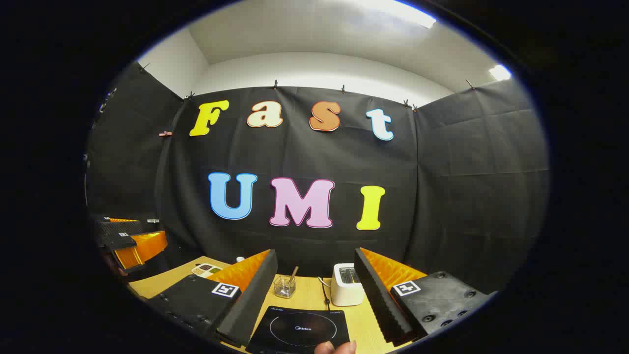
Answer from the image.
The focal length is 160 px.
Checking: how far is the spot at pixel 255,206 from my camera right now?
a. 93 cm
b. 45 cm
c. 64 cm
d. 133 cm
a
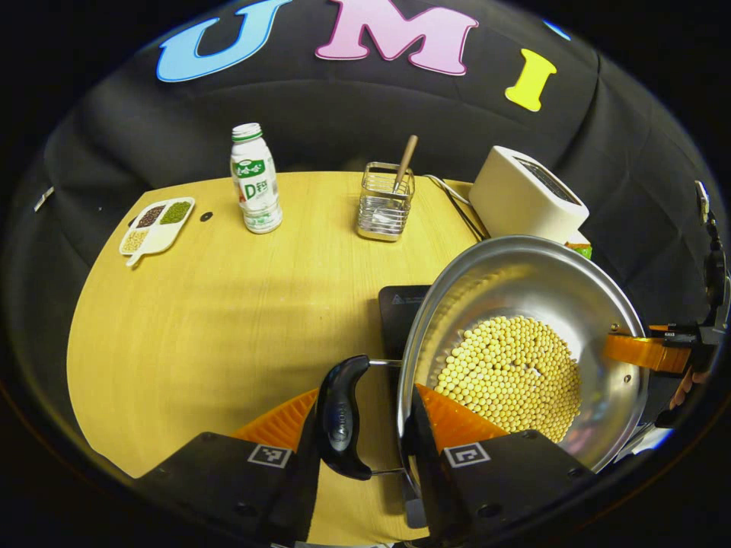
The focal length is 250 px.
Checking: how far is the spot at pixel 352,243 from my camera right now?
a. 37 cm
b. 124 cm
c. 68 cm
d. 228 cm
a
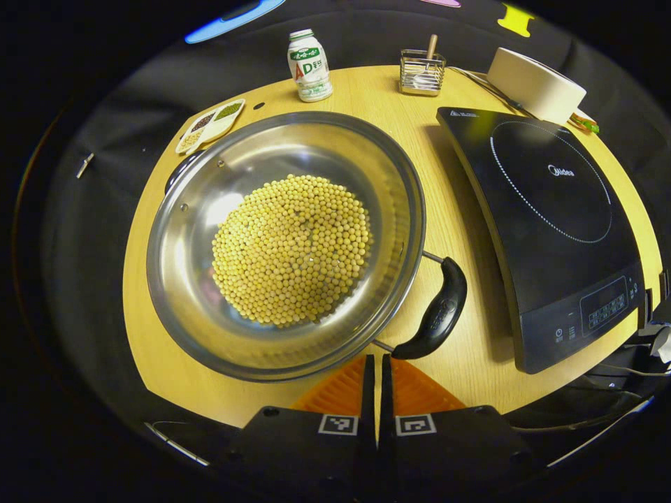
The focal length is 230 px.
Checking: how far is the spot at pixel 272,244 from my camera right now?
a. 22 cm
b. 11 cm
c. 31 cm
d. 16 cm
a
